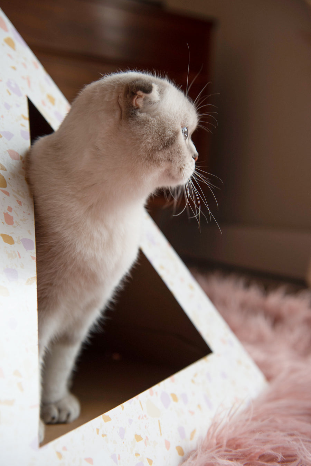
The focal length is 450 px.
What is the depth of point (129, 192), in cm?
43.6
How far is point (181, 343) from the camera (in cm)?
57.0
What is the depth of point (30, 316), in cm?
36.6
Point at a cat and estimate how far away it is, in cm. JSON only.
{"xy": [99, 208], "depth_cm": 43.4}
